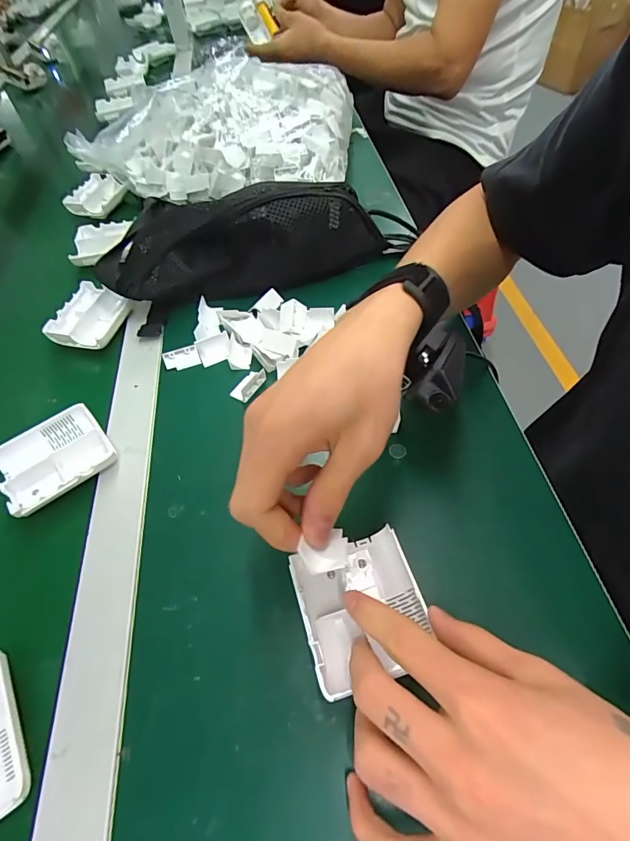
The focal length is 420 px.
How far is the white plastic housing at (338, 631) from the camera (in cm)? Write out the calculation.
Edges: (301, 552), (339, 701)
True size ≈ 9.2 cm
Size in the image = √((339 − 301)² + (701 − 552)²) = 154 px
Depth = focal length × true size ÷ size in the image = 420 × 9.2 ÷ 154 = 25.1 cm
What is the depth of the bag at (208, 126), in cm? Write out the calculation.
Edges: (65, 144), (352, 106)
True size ≈ 40.6 cm
Size in the image = √((352 − 65)² + (144 − 106)²) = 290 px
Depth = focal length × true size ÷ size in the image = 420 × 40.6 ÷ 290 = 58.8 cm
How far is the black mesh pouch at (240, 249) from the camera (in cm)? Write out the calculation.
Edges: (100, 282), (357, 196)
True size ≈ 28.1 cm
Size in the image = √((357 − 100)² + (282 − 196)²) = 271 px
Depth = focal length × true size ÷ size in the image = 420 × 28.1 ÷ 271 = 43.5 cm
